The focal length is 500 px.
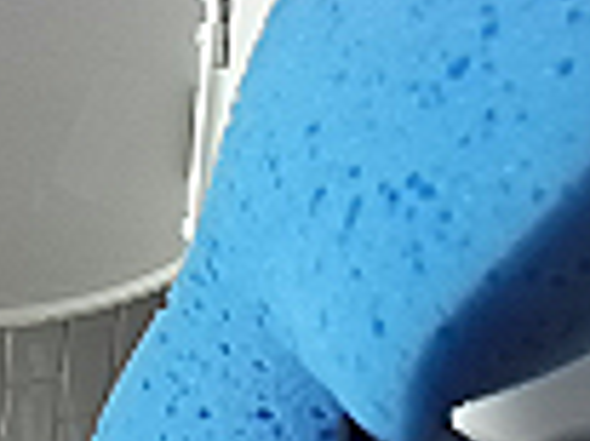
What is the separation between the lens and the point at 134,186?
46.9 centimetres

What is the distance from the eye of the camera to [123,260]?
47.2cm

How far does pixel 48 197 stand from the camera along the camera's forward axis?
1.468ft

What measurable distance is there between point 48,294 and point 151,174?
0.140 m

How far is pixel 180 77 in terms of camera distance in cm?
46.1

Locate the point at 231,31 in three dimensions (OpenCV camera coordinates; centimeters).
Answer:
(-5.6, -16.8, 44.0)

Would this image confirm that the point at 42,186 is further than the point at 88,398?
No

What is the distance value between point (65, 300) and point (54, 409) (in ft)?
1.414

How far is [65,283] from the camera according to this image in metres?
0.452

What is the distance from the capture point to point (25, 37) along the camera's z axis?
1.361ft

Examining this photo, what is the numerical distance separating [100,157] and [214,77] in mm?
128

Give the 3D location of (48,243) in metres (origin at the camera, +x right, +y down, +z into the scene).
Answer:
(-0.220, 0.020, 0.447)

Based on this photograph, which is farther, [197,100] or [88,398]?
[88,398]

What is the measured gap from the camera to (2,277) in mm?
429

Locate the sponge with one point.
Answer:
(443,203)

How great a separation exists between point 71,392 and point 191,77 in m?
0.577

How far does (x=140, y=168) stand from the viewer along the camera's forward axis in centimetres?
46.8

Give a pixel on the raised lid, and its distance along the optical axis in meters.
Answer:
[2,117], 0.421 meters
